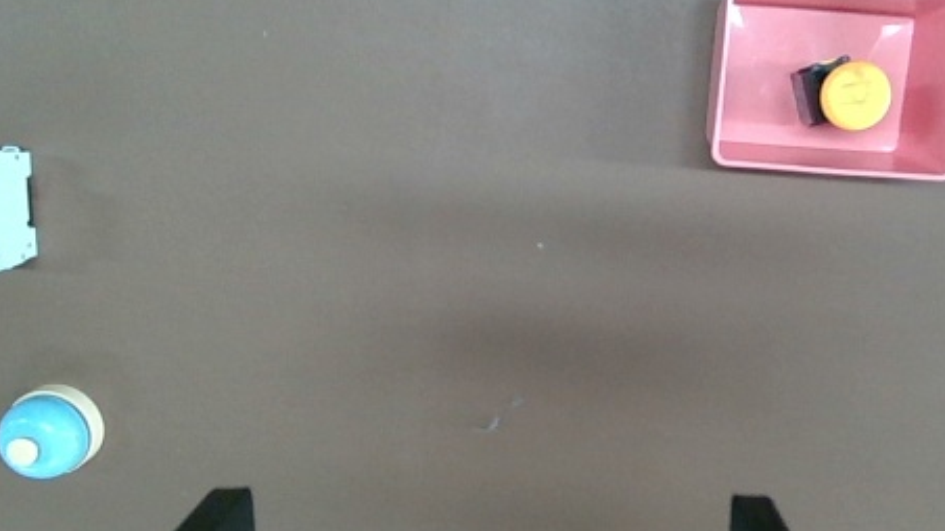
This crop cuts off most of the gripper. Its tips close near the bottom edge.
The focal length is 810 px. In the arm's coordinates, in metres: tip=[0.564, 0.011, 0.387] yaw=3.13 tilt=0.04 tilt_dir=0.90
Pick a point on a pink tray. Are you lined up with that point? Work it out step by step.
Pink tray: at (782, 24)
Where the gripper would land: (545, 224)
Gap right in the image ≈ 0.156 m
Gap up in the image ≈ 0.132 m
Image right, in the arm's axes = (cos(yaw), sin(yaw)) = (cos(3.13), sin(3.13)) = (-1.000, 0.012)
Image up, in the arm's axes = (-sin(yaw), cos(yaw)) = (-0.012, -1.000)
Move = gap right · image right + gap up · image up = 0.156 · (-1.000, 0.012) + 0.132 · (-0.012, -1.000) = (-0.158, -0.130) m
New position = tip + move = (0.564, 0.011) + (-0.158, -0.130) = (0.406, -0.119) m
Distance to move = √((-0.158)² + (-0.130)²) = 0.205 m
Lined up (within 0.02 m)? 0.205 ≥ 0.02, so no
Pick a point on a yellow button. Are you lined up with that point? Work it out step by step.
Yellow button: at (856, 90)
Where the gripper would land: (545, 224)
Gap right in the image ≈ 0.178 m
Gap up in the image ≈ 0.087 m
Image right, in the arm's axes = (cos(yaw), sin(yaw)) = (cos(3.13), sin(3.13)) = (-1.000, 0.012)
Image up, in the arm's axes = (-sin(yaw), cos(yaw)) = (-0.012, -1.000)
Move = gap right · image right + gap up · image up = 0.178 · (-1.000, 0.012) + 0.087 · (-0.012, -1.000) = (-0.179, -0.085) m
New position = tip + move = (0.564, 0.011) + (-0.179, -0.085) = (0.385, -0.074) m
Distance to move = √((-0.179)² + (-0.085)²) = 0.198 m
Lined up (within 0.02 m)? 0.198 ≥ 0.02, so no
